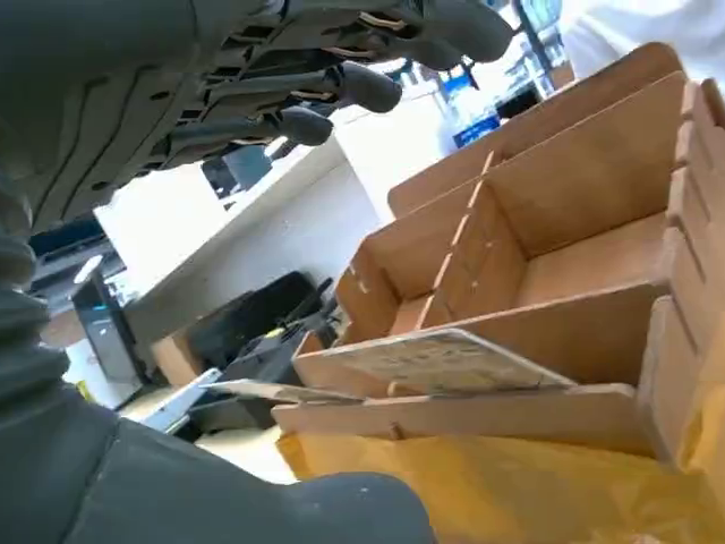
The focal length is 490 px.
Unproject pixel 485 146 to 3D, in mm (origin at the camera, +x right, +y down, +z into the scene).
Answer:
(69, -70, 270)

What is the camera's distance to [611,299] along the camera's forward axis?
129 millimetres

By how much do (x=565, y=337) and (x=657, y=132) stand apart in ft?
0.363

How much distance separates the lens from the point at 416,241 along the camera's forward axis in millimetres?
307

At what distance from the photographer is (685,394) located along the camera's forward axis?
0.111 meters

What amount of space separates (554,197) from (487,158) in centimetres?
5.0

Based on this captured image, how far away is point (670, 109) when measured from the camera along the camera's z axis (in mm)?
188

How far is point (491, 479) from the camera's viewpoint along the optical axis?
16.6 cm

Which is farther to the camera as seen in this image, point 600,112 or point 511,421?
point 600,112

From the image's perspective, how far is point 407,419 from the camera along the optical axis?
183 mm

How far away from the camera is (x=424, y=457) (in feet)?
0.619

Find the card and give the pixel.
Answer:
[436,360]

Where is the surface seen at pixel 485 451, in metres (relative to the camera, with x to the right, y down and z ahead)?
(0.042, 0.061, 0.161)

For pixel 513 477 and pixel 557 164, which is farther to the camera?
pixel 557 164

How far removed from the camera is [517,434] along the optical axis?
0.145 m

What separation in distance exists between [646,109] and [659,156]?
0.021m

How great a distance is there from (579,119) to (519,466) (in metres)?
0.162

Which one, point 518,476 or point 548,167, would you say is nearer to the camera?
point 518,476
